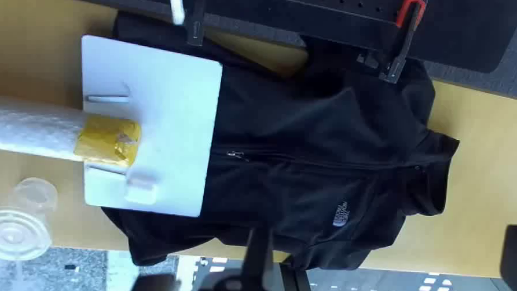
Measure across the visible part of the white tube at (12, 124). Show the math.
Actual span ≈ 7.4 cm
Opposite edges: (8, 150), (16, 100)
Span in the image = √((16 − 8)² + (150 − 100)²) = 51 px
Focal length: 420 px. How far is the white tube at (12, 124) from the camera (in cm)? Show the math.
Depth = focal length × actual span / span in the image = 420 × 7.4 / 51 = 60.9 cm
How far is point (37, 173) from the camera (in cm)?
71.2
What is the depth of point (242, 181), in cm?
77.6
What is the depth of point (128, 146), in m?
0.642
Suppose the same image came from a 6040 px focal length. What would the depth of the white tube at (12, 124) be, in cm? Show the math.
Depth = focal length × actual span / span in the image = 6040 × 7.4 / 51 = 876.4 cm
